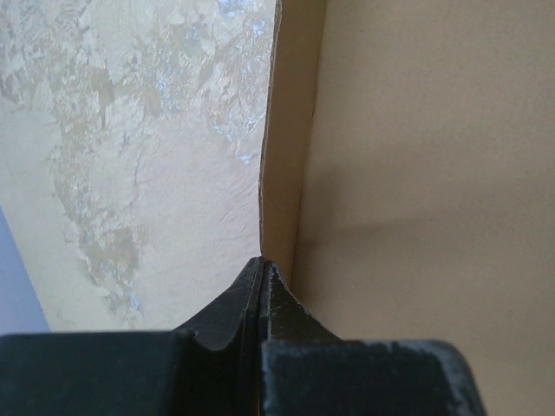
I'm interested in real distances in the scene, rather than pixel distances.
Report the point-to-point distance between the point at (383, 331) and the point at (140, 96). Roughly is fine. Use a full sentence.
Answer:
distance from the point at (383, 331) to the point at (140, 96) is roughly 9 inches
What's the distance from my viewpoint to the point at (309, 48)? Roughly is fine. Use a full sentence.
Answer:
The camera sees the point at (309, 48) at a depth of 7 inches.
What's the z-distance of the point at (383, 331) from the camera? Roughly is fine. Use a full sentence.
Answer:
The range from the camera to the point at (383, 331) is 8 inches.
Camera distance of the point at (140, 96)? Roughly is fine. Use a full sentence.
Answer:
From where the picture was taken, the point at (140, 96) is about 10 inches away.
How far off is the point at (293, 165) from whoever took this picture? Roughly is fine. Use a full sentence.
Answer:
From the viewpoint of this photo, the point at (293, 165) is 8 inches away.
